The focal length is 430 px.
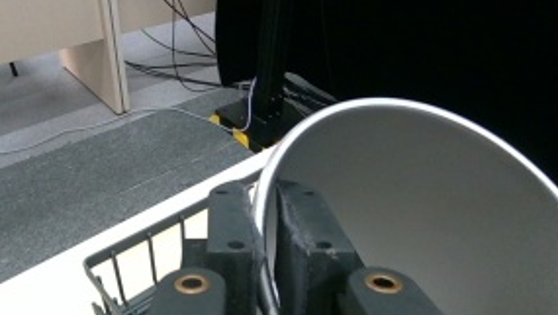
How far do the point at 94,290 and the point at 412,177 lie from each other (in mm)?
291

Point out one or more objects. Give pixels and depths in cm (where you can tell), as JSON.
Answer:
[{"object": "cup", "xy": [447, 235], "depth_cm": 17.7}, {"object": "rack", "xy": [147, 267]}]

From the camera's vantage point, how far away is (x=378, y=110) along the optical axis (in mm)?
154

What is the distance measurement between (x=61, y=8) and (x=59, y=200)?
0.627 m

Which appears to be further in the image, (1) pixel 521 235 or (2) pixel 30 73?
(2) pixel 30 73

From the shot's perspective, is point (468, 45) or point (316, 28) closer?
point (468, 45)

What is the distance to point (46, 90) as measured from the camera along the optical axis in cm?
178.3

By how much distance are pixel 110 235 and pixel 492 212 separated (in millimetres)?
338

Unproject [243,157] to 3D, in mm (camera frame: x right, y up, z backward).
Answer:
(-133, -1, -1555)

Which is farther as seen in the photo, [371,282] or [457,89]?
[457,89]

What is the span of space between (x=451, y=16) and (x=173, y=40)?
5.071 feet

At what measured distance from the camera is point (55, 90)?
5.877ft

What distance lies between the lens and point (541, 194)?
144 millimetres

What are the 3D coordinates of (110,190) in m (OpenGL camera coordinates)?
(-0.555, -0.109, -1.341)

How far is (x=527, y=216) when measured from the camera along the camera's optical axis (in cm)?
15.0

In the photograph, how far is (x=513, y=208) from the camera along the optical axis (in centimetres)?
15.6

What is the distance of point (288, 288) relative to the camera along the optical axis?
88 mm

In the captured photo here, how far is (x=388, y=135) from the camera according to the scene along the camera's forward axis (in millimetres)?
167
